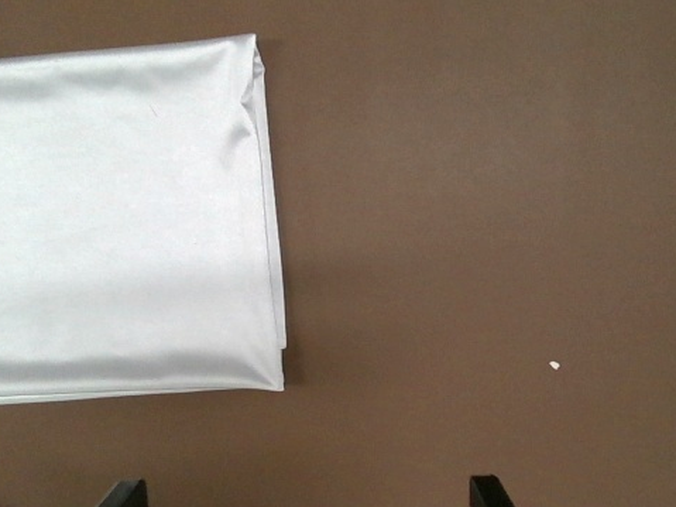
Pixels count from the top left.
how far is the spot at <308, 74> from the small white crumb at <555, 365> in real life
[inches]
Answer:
15.1 inches
